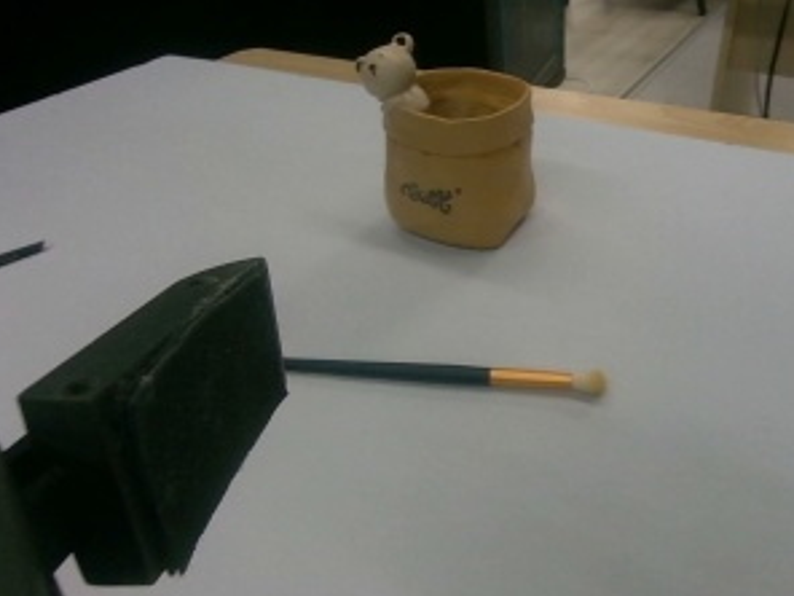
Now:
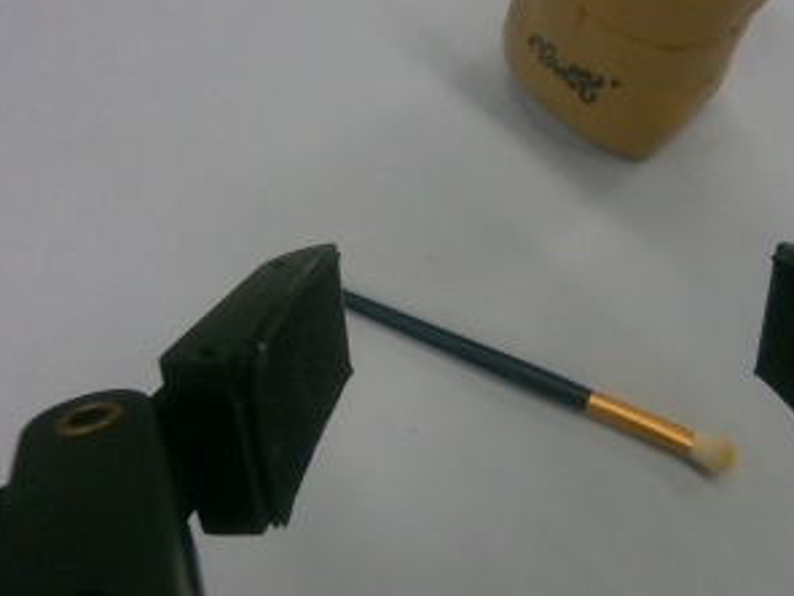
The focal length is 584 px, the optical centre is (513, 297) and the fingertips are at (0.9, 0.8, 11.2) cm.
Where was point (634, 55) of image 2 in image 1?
[462, 167]
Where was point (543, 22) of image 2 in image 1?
[406, 173]
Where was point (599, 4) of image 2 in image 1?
[432, 143]
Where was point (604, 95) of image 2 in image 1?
[455, 202]
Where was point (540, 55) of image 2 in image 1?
[409, 194]
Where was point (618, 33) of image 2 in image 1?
[448, 157]
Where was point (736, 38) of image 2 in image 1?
[524, 152]
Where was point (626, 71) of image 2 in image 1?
[462, 180]
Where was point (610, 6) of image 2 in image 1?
[438, 142]
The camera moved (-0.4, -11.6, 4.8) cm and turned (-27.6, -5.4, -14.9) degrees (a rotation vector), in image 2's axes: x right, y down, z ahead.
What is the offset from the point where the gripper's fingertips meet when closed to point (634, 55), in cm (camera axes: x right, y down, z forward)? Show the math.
Match in image 1: (462, 167)
Lens distortion: small
Without the rotation = (462, 167) rotated by (27.6, 5.4, 14.9) degrees = (600, -196)
Parallax in y = -196 - 55 = -251 px
Pixels from centre = -196 - 297 = -493 px
Depth = (focal length * move down - pixels from centre * move ahead) / parallax = (584 * (-11.6) - (-493) * 4.8) / (-251) = (-6774.4 - (-2366.4)) / (-251) = -4408 / (-251) = 17.6 cm
Right of the camera = (x - centre x) * depth / focal length = (634 - 513) * 17.6 / 584 = 3.6 cm
Down from the camera = (y - centre y) * depth / focal length = (55 - 297) * 17.6 / 584 = -7.3 cm
From the fingertips = (right, down, depth) - fingertips = (3.6, -7.3, 17.6) - (0.9, 0.8, 11.2) = (2.7, -8.1, 6.4) cm
Is that point where the fingertips would close? no
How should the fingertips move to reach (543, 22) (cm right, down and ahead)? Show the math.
Match in image 1: (406, 173)
Lens distortion: small
Without the rotation = (406, 173) rotated by (27.6, 5.4, 14.9) degrees = (529, -204)
Parallax in y = -204 - 22 = -226 px
Pixels from centre = -204 - 297 = -501 px
Depth = (focal length * move down - pixels from centre * move ahead) / parallax = (584 * (-11.6) - (-501) * 4.8) / (-226) = (-6774.4 - (-2404.8)) / (-226) = -4369.6 / (-226) = 19.3 cm
Right of the camera = (x - centre x) * depth / focal length = (543 - 513) * 19.3 / 584 = 1.0 cm
Down from the camera = (y - centre y) * depth / focal length = (22 - 297) * 19.3 / 584 = -9.1 cm
From the fingertips = (right, down, depth) - fingertips = (1.0, -9.1, 19.3) - (0.9, 0.8, 11.2) = (0.1, -9.9, 8.1) cm
Is that point where the fingertips would close? no
